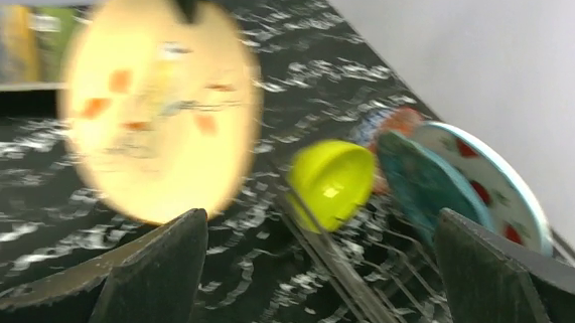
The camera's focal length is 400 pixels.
1. With the lime-yellow bowl at pixel <333, 182> as the goal, is the required motion of the teal plate at pixel <424, 182> to the left or to the right in the image?
A: left
B: right
A
2. Assuming the gripper does not move, does the red patterned bowl at pixel <394, 122> need to slide leftward to line up with it?
A: No
B: Yes
B
3. To reach the teal plate at pixel <424, 182> in this image, which way should the red patterned bowl at pixel <394, 122> go vertically?
A: up
B: down
B
4. In screen terms, is the lime-yellow bowl at pixel <333, 182> up or down from the red patterned bowl at pixel <394, 122>?
A: up
B: down
B
